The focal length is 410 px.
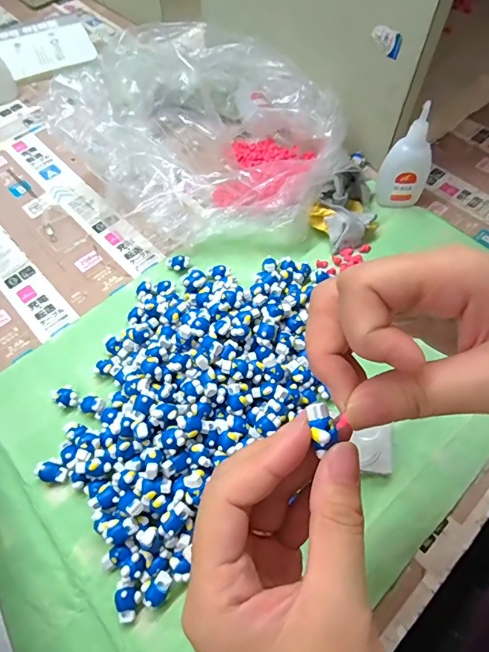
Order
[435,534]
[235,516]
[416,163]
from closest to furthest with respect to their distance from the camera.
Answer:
[235,516], [435,534], [416,163]

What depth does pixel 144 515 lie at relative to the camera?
266 millimetres

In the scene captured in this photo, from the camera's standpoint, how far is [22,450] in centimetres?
30.2

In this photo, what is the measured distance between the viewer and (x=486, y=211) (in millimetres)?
406

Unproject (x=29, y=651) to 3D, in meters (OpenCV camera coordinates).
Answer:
(-0.126, 0.192, 0.243)

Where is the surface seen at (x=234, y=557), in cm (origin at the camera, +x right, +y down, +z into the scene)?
(-0.3, 8.1, 14.4)

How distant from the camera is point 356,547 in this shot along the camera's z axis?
0.15 m

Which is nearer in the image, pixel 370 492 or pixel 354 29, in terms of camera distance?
pixel 370 492

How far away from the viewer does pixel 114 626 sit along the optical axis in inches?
9.71

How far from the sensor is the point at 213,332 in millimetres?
306

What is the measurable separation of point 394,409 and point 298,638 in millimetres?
84

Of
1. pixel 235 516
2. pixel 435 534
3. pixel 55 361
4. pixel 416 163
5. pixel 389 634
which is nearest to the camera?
pixel 235 516

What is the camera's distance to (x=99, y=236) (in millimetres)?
407

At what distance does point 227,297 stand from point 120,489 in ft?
0.51

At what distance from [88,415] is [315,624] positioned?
0.743 ft

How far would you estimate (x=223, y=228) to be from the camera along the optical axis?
376 millimetres

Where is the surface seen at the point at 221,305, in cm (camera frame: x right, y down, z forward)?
(-1.8, -1.6, 32.1)

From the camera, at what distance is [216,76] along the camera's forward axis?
0.44 metres

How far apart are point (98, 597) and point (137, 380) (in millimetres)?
135

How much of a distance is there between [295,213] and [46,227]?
247mm

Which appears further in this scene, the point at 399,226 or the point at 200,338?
the point at 399,226

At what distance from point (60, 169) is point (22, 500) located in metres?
0.34

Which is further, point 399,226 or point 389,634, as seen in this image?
point 399,226
